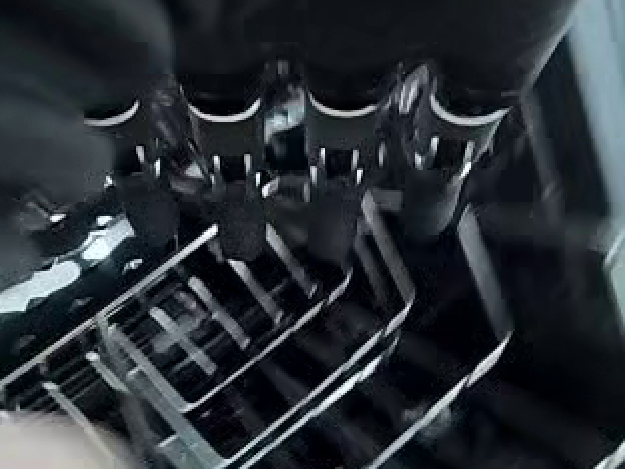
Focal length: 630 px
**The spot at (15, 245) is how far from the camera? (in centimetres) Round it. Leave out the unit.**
6

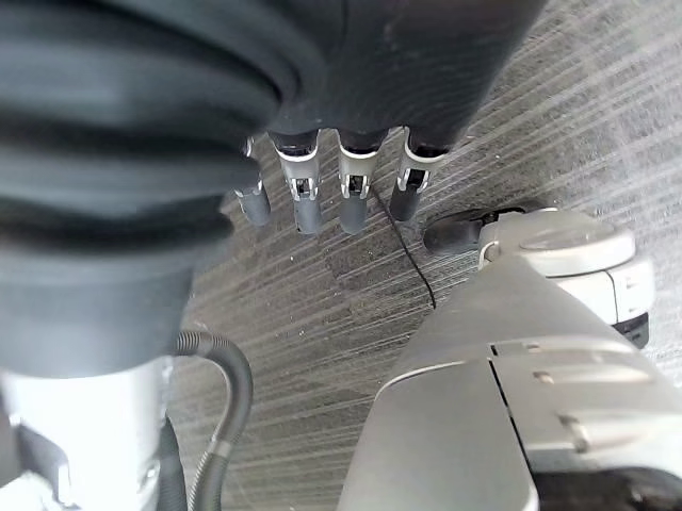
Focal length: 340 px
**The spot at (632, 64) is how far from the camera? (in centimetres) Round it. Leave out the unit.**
45

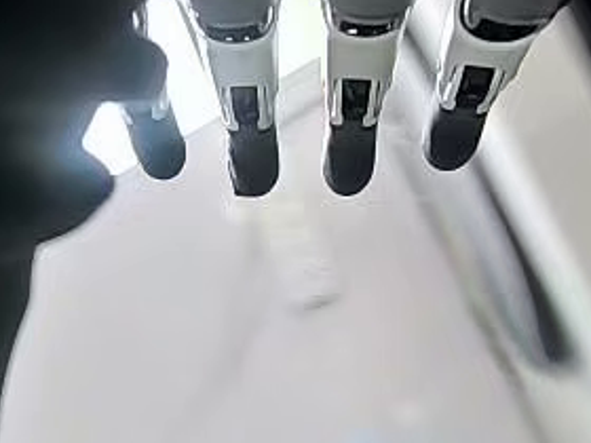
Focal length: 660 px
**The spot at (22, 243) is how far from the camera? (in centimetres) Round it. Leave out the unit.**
6

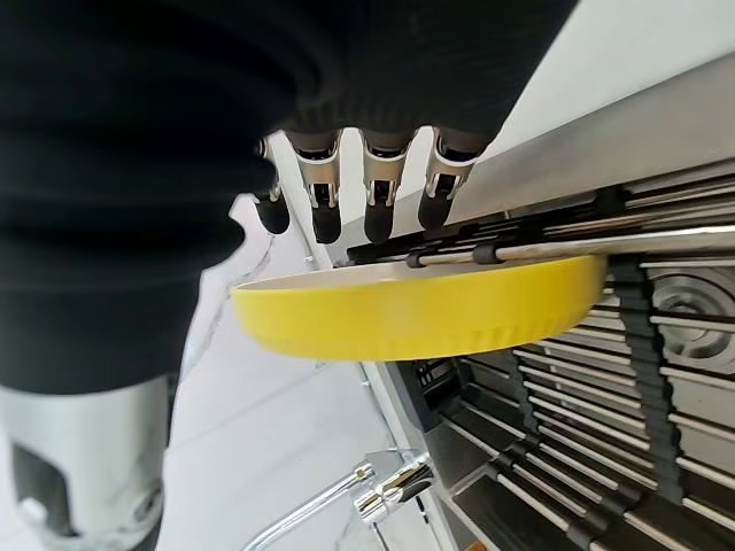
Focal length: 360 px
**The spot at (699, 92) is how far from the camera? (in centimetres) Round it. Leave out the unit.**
10

